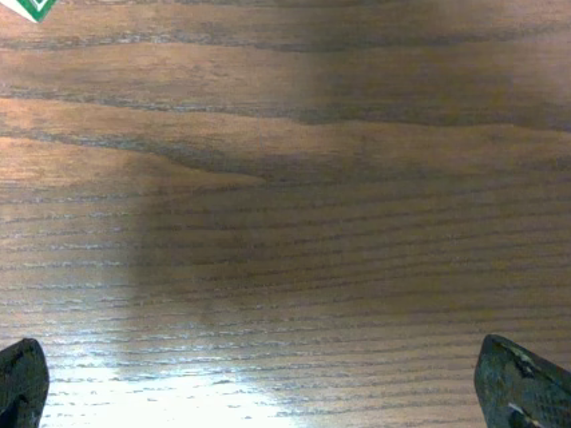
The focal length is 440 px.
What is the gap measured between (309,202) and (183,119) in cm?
5.2

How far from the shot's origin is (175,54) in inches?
5.95

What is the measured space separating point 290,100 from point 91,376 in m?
0.115

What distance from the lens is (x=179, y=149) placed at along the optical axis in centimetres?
14.8

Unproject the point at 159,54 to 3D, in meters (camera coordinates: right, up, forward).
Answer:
(-0.045, 0.057, 0.151)

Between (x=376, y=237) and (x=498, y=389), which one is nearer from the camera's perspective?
(x=498, y=389)

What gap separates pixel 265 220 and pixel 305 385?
5.6 centimetres

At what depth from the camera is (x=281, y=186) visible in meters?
0.149

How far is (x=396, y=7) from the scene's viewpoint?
6.31 inches

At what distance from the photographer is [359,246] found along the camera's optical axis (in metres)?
0.150

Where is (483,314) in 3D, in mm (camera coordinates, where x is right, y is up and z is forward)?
(66, -34, 151)

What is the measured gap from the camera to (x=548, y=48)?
16.4 centimetres

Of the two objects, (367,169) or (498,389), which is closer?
(498,389)

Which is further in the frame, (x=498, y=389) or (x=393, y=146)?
(x=393, y=146)

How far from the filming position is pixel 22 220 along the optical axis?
140 mm

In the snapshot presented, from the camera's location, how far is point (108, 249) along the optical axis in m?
0.142

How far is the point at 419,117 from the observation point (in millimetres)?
156

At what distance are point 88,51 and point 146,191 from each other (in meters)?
0.055

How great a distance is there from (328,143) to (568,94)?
8.9cm

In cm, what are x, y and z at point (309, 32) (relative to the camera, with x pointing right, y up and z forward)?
(0.8, 6.5, 15.6)

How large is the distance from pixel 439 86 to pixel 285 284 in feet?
0.291
